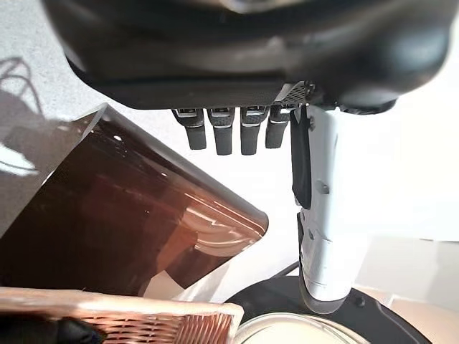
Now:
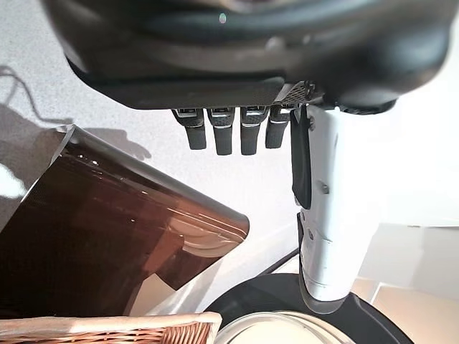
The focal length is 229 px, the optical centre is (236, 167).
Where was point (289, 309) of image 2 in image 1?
[306, 312]
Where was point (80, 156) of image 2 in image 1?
[107, 134]
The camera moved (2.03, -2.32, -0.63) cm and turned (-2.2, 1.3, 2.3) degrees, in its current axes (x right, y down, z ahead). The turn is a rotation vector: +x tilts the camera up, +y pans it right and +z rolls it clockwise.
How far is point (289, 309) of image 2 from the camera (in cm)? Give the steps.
Same point in image 1: (306, 312)
Lens distortion: small
With the camera's turn undone = (306, 312) rotated by (2.2, -1.3, -2.3) degrees = (304, 296)
Shift in x = 304 − 289 = 15 px
Pixels from centre = 304 − 236 = 68 px
Depth = (focal length × move right − pixels from centre × move ahead) / shift = (229 × 2.03 − 68 × (-0.63)) / 15 = (464.87 − (-42.84)) / 15 = 507.71 / 15 = 33.8 cm
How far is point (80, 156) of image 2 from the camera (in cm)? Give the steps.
Same point in image 1: (107, 134)
Lens distortion: small
With the camera's turn undone = (107, 134) rotated by (2.2, -1.3, -2.3) degrees = (98, 130)
Shift in y = 130 − 156 = -26 px
Pixels from centre = 130 − 167 = -37 px
Depth = (focal length × move down − pixels from centre × move ahead) / shift = (229 × (-2.32) − (-37) × (-0.63)) / (-26) = (-531.28 − 23.31) / (-26) = -554.59 / (-26) = 21.3 cm
